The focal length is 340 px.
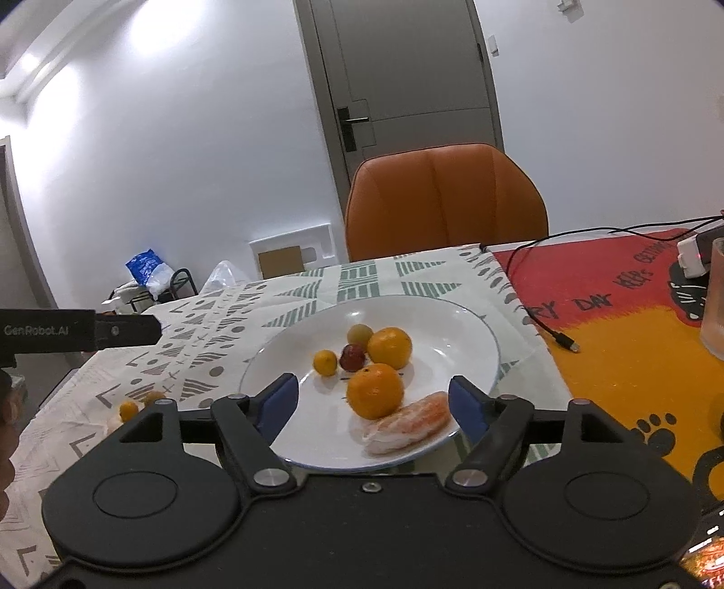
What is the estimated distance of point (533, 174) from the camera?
1.27 m

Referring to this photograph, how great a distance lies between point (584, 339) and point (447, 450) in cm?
17.8

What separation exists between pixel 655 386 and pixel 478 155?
683mm

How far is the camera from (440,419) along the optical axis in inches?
8.17

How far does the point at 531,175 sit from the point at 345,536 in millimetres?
1547

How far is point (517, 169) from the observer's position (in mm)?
706

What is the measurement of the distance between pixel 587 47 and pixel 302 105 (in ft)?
4.25

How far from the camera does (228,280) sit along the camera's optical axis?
64.43 inches

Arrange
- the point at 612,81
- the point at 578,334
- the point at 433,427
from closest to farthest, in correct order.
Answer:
the point at 433,427
the point at 578,334
the point at 612,81

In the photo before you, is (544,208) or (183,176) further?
(183,176)

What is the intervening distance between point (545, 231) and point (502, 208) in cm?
11.5

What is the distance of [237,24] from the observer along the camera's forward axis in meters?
1.22

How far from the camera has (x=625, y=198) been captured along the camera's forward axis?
0.71 meters

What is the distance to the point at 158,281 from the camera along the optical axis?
1669mm

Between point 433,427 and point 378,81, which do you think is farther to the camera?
point 378,81

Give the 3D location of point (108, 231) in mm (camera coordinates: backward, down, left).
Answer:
(-1713, -449, 1754)

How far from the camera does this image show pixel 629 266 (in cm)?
37.0

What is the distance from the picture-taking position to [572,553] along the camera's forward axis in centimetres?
3.3

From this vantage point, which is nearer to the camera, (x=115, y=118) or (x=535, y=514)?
(x=535, y=514)

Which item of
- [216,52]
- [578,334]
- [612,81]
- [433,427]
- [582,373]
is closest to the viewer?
[433,427]

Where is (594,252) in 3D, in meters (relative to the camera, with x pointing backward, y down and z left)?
(-0.430, -0.071, -0.339)

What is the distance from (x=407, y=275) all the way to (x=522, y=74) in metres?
1.20

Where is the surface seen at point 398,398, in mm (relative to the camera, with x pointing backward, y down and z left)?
(-233, 71, -19)
